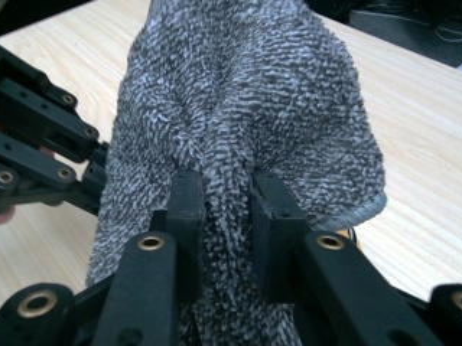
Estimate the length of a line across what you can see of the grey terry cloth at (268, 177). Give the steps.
Physical size ≈ 9.9 cm
Edges: (108, 150), (386, 197)
Size in pixels = √((386 − 108)² + (197 − 150)²) = 282 px
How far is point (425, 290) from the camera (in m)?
0.218
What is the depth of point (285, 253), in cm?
7.3
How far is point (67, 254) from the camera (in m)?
0.235
